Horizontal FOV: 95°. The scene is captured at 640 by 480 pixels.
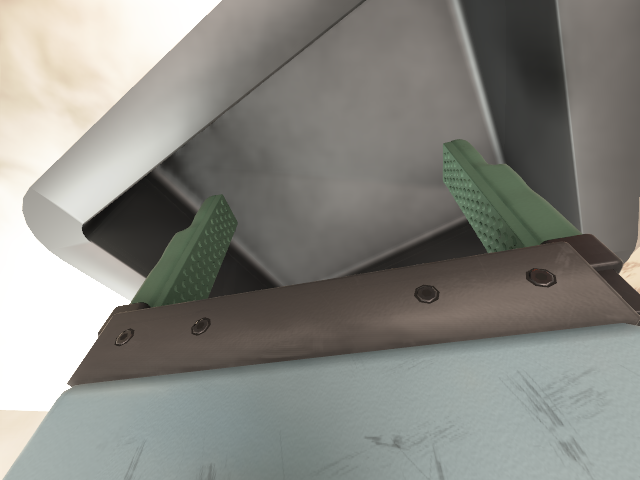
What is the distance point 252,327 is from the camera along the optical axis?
0.06m

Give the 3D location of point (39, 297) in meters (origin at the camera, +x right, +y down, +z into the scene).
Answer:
(-0.281, 0.058, 0.294)

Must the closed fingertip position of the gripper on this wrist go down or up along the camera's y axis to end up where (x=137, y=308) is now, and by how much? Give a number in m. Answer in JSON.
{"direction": "down", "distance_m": 0.049}

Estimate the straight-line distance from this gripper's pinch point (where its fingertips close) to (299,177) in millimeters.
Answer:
70

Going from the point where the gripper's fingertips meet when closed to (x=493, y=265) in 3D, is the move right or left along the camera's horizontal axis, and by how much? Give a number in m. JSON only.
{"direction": "right", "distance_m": 0.030}

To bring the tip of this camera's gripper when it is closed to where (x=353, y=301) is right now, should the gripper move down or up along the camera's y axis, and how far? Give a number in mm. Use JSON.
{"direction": "down", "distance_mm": 40}

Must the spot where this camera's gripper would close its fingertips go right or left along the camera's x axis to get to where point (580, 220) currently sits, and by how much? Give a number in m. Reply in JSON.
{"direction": "right", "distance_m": 0.127}

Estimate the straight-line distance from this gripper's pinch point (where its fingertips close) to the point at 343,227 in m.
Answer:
0.10

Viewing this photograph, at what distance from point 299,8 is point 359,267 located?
8.17 inches

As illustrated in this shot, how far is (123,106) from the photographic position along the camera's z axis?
111 millimetres

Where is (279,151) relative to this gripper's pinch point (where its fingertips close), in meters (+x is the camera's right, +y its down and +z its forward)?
(-0.033, -0.034, 0.052)

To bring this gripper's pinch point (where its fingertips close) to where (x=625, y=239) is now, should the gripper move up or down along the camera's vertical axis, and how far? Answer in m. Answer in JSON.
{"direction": "down", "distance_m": 0.027}

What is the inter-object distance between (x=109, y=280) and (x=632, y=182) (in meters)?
0.27

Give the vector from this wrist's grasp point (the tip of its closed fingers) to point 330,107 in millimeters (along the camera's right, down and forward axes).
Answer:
(2, -56, 35)

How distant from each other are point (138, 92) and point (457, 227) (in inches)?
8.94

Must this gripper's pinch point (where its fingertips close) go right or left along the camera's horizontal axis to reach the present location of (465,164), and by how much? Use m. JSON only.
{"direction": "right", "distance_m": 0.052}

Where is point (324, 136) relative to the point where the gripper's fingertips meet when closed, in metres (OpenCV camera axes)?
(-0.002, -0.042, 0.046)

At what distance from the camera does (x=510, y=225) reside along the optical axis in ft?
0.28

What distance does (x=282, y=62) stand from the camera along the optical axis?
0.10 metres

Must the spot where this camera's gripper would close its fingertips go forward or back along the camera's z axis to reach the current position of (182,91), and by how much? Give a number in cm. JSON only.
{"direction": "back", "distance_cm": 4.2}
